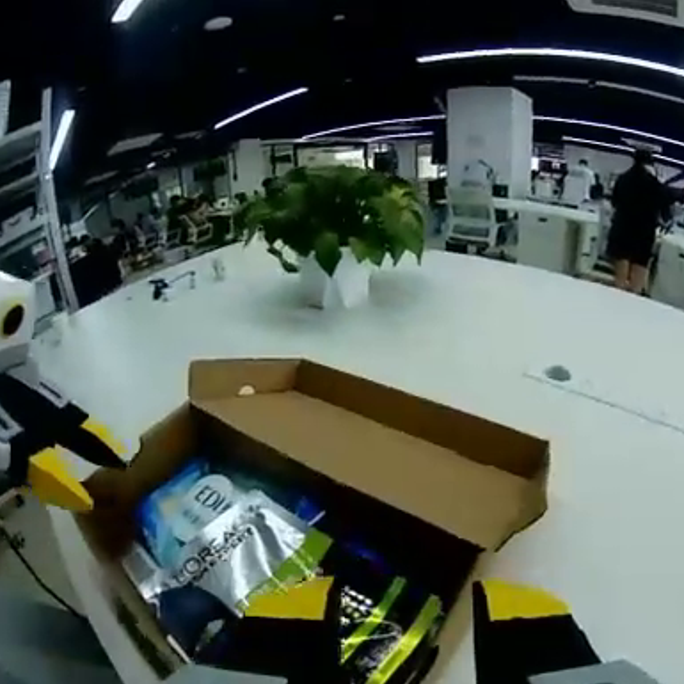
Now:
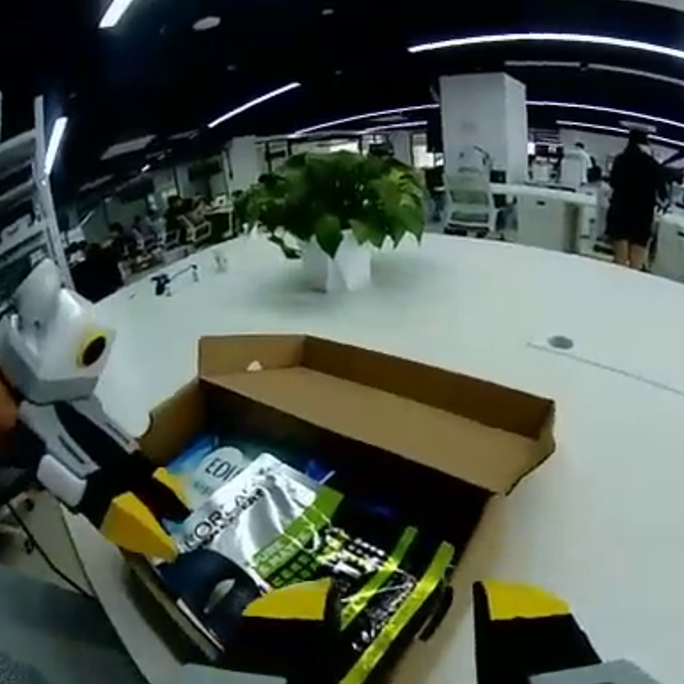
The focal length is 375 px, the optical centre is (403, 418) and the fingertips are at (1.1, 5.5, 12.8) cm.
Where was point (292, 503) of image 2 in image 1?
[281, 544]
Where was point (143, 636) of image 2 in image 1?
[133, 661]
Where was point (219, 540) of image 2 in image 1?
[208, 578]
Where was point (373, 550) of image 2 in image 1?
[360, 599]
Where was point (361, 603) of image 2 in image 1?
[349, 649]
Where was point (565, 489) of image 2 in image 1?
[556, 531]
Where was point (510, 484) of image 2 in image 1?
[500, 541]
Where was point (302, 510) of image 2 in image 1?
[291, 553]
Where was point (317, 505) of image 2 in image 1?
[305, 548]
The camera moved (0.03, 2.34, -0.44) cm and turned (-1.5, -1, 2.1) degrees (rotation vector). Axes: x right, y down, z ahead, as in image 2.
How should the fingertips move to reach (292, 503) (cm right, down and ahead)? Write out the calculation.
Same point in image 1: (281, 544)
Lens distortion: too large to triangulate
Depth ≈ 22.9 cm
Right of the camera ≈ -7.1 cm
Down from the camera ≈ 5.5 cm
Offset = (right, down, depth) − fingertips = (-7.1, 5.5, 22.9) − (1.1, 5.5, 12.8) = (-8.2, 0.0, 10.1) cm
Would the fingertips close on that exact spot? no
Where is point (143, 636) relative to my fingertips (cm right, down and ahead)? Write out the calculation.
Same point in image 1: (133, 661)
Lens distortion: too large to triangulate
Depth ≈ 20.3 cm
Right of the camera ≈ -20.4 cm
Down from the camera ≈ 17.2 cm
Offset = (right, down, depth) − fingertips = (-20.4, 17.2, 20.3) − (1.1, 5.5, 12.8) = (-21.5, 11.7, 7.5) cm
Would the fingertips close on that exact spot? no
